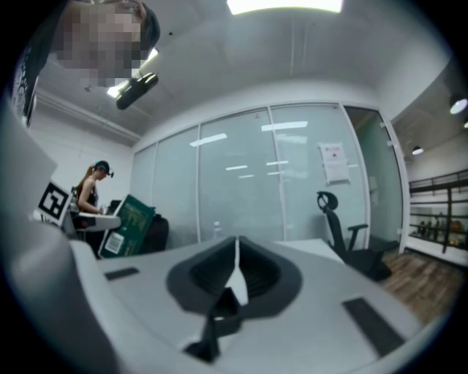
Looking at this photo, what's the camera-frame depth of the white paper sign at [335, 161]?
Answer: 100.6 cm.
